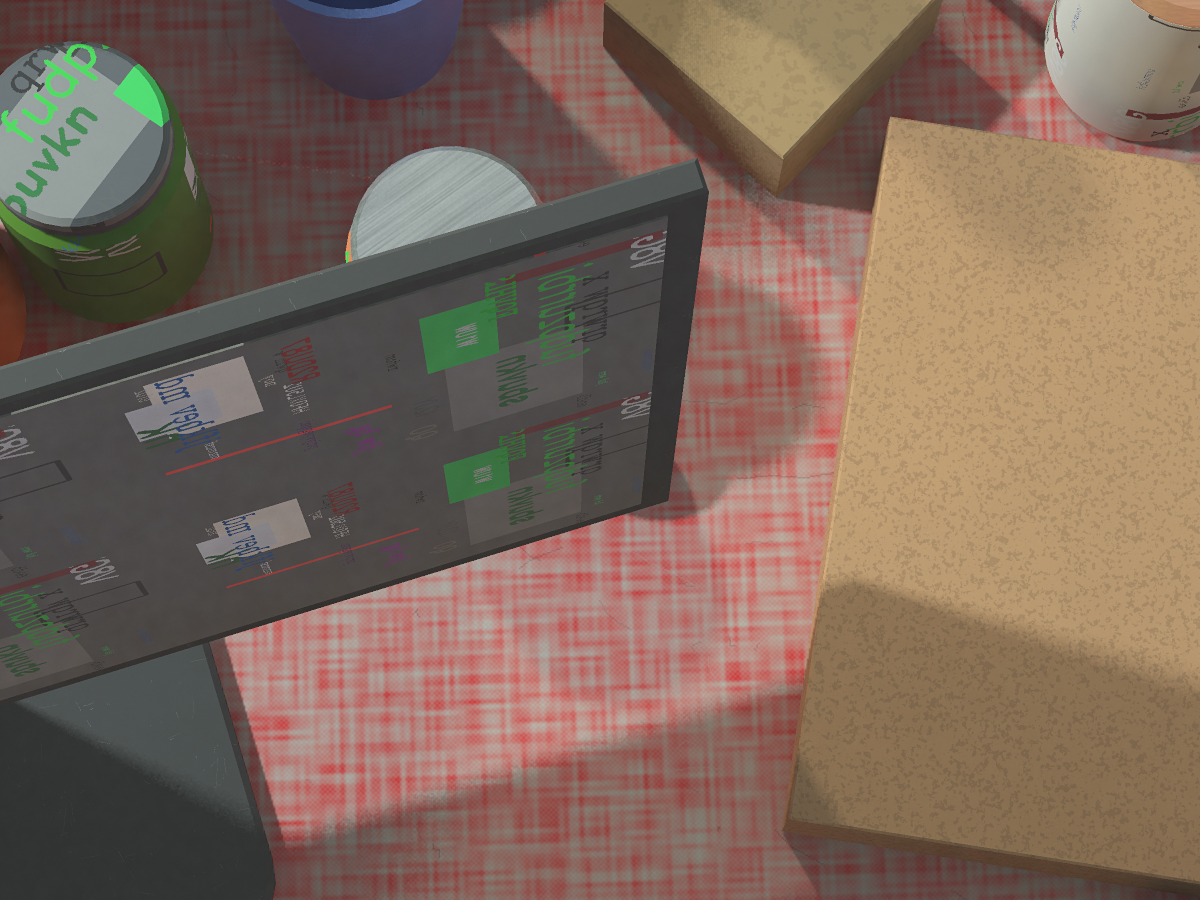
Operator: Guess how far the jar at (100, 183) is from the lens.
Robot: About 1.051 m.
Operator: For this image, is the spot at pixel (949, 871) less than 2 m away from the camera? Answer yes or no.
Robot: Yes.
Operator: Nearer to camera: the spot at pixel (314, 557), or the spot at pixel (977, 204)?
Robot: The spot at pixel (314, 557).
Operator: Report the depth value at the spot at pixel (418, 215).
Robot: About 1.068 m.
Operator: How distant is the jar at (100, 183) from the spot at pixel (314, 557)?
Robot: About 0.157 m.
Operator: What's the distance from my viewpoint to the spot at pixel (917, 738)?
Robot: About 1.093 m.
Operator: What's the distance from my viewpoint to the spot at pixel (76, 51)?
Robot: About 1.060 m.
